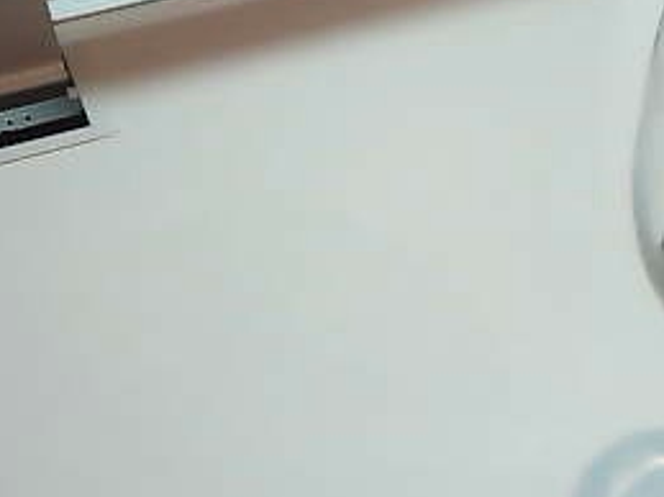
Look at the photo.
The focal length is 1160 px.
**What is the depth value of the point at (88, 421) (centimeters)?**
Depth: 44.7cm.

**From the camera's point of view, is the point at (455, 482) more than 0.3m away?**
yes

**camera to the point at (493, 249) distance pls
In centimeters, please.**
50.3cm from the camera.

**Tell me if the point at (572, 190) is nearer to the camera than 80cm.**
yes

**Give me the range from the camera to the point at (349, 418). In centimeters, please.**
Looks like 43.2cm.

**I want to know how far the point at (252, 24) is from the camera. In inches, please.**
Its depth is about 27.6in.

